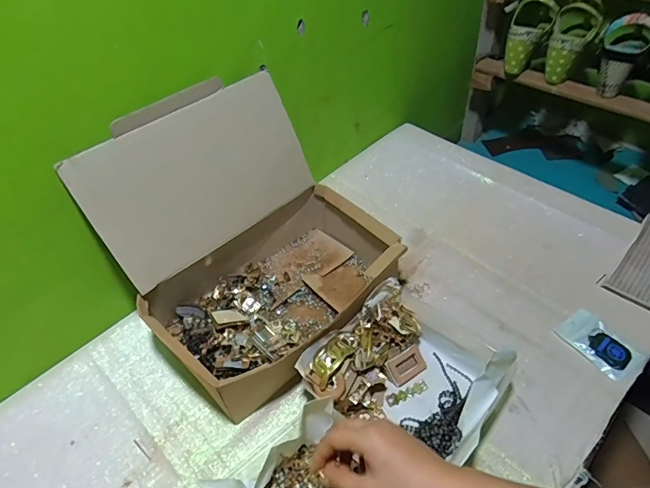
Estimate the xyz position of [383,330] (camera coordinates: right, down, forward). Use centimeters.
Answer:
(7.7, 11.4, 57.0)

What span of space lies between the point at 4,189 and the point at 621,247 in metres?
0.869

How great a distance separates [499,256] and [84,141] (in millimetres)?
619

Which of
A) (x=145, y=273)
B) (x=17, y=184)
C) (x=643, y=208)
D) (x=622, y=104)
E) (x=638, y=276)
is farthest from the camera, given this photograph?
(x=643, y=208)

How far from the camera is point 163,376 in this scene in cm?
61.4

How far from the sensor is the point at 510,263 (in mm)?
694

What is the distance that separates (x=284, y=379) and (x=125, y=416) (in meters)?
0.233

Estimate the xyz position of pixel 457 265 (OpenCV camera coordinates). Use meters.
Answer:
(0.219, 0.035, 0.712)

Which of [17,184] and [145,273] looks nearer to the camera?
[17,184]

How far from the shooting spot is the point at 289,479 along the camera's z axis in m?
0.474

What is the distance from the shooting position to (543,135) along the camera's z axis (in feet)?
3.664

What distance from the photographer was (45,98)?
473mm

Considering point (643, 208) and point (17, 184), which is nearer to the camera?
point (17, 184)

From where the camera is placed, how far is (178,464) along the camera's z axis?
1.743 feet

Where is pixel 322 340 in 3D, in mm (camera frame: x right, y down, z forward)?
(-3, 122, 546)

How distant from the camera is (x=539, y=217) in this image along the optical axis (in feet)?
2.468

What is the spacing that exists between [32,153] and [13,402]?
358mm

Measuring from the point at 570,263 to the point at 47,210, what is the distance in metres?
0.738

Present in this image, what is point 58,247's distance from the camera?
0.542 m

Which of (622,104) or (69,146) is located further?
(622,104)

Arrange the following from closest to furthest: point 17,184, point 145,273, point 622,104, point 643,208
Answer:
point 17,184, point 145,273, point 622,104, point 643,208

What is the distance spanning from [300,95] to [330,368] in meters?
0.457

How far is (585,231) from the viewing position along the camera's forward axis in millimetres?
727
